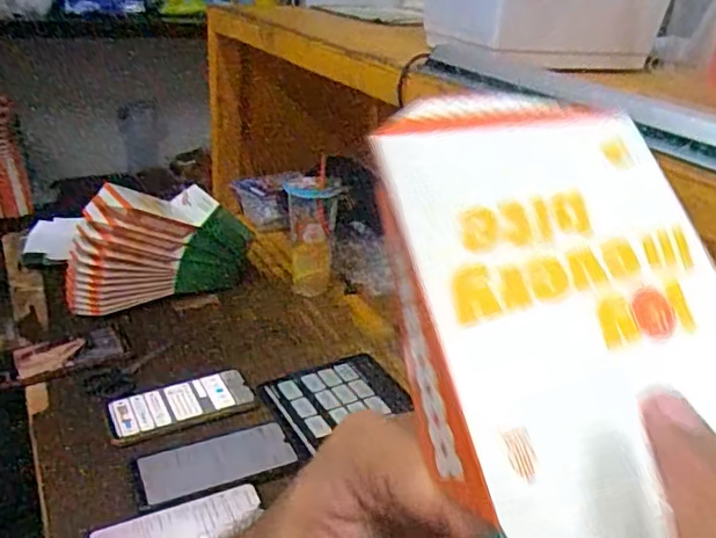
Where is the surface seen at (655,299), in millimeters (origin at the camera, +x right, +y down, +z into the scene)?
(91, 9, 199)

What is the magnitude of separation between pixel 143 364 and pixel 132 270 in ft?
0.550

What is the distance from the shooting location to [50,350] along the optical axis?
0.842m

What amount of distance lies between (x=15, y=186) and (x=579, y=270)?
69.81 inches

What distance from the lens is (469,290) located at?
0.178 m

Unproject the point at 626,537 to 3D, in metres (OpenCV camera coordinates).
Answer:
(0.070, 0.070, 0.170)

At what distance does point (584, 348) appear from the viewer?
18.5 cm

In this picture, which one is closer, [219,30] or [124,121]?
[219,30]

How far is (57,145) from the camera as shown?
1.728 m

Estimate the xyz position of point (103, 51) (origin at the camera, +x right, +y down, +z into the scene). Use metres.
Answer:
(-0.622, -0.532, 1.597)

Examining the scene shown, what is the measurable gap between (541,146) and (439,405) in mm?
92

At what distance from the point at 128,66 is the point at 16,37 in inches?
9.79

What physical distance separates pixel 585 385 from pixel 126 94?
1.702 metres

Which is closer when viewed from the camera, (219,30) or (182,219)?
(182,219)

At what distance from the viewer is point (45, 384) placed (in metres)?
0.794

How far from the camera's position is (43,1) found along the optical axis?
5.143 ft

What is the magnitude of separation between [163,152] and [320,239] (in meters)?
0.957

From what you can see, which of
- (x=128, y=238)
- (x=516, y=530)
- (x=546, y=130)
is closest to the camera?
(x=516, y=530)

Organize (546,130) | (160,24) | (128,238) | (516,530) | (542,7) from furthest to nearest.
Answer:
(160,24) > (128,238) > (542,7) > (546,130) > (516,530)

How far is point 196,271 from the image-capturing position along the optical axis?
3.317 ft

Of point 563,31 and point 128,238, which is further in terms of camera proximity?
point 128,238

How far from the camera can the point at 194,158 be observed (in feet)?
5.978

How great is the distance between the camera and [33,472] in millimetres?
655
